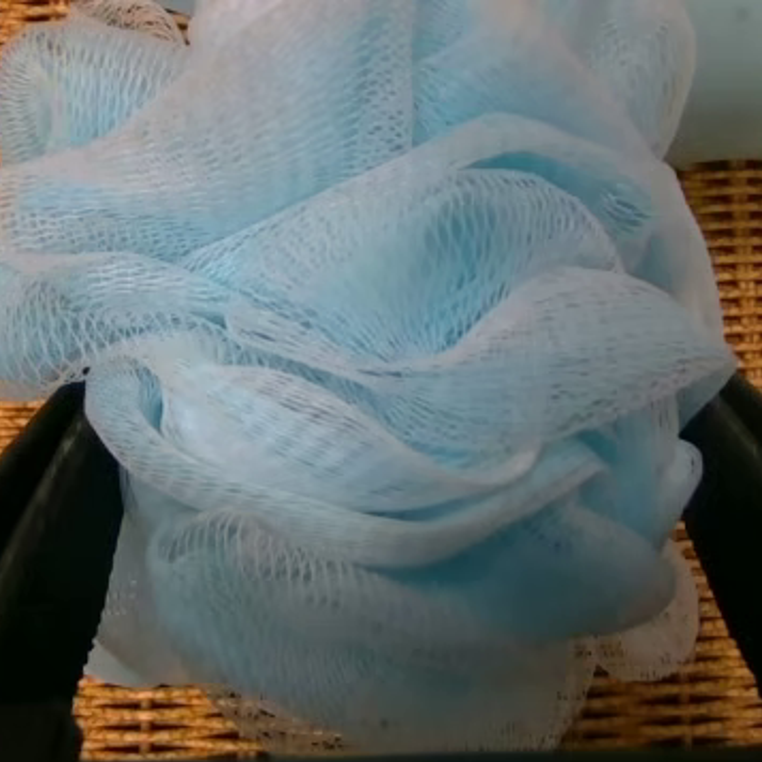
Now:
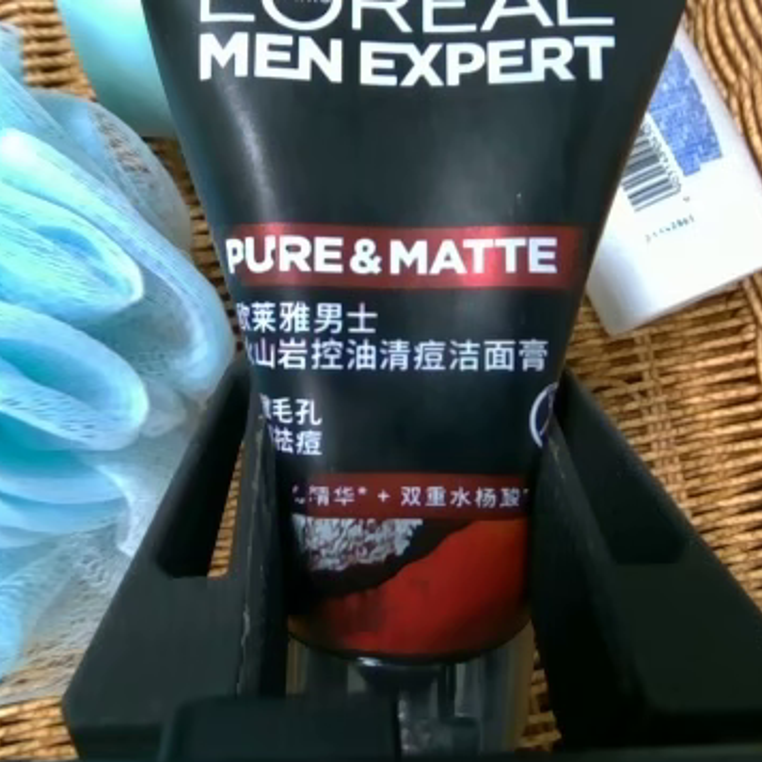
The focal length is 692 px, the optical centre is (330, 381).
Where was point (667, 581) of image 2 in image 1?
on the gripper
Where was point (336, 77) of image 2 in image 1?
out of view
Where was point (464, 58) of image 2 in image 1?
out of view
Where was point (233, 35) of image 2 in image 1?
out of view
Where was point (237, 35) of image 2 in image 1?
out of view
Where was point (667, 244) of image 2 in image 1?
out of view
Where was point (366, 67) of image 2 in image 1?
out of view
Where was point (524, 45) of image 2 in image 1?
out of view
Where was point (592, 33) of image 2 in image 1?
out of view
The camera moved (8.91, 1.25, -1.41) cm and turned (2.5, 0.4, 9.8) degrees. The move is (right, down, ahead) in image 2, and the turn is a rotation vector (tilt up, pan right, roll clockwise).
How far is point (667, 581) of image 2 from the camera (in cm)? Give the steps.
Match in image 1: it moves with the camera, so can't triangulate
Estimated depth ~ 7.4 cm
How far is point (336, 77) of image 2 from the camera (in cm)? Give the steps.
Match in image 1: out of view, so can't triangulate
Estimated depth ~ 7.7 cm
